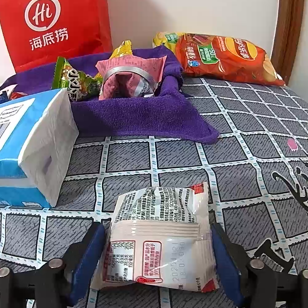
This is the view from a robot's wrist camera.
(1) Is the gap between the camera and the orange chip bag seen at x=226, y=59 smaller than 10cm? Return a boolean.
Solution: false
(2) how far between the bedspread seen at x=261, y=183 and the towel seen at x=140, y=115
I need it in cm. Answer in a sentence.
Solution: Measured in 3D, the distance from the bedspread seen at x=261, y=183 to the towel seen at x=140, y=115 is 12.0cm.
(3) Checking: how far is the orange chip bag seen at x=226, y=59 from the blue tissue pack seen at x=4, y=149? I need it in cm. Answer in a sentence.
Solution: The direct distance between the orange chip bag seen at x=226, y=59 and the blue tissue pack seen at x=4, y=149 works out to 31.7cm.
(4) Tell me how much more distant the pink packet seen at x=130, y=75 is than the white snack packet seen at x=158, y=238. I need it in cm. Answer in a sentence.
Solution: Behind the white snack packet seen at x=158, y=238, at a greater camera distance, sits the pink packet seen at x=130, y=75, by 9.7cm.
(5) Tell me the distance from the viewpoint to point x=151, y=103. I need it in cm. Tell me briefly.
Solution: From the viewpoint of this photo, point x=151, y=103 is 16.3cm away.
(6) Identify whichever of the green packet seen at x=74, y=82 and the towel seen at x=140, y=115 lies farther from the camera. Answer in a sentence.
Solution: When the green packet seen at x=74, y=82 and the towel seen at x=140, y=115 are compared by camera distance, the farther is the green packet.
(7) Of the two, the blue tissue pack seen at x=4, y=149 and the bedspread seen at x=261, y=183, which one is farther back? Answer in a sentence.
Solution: In this photo, of the blue tissue pack seen at x=4, y=149 and the bedspread seen at x=261, y=183, the more distant one is the bedspread.
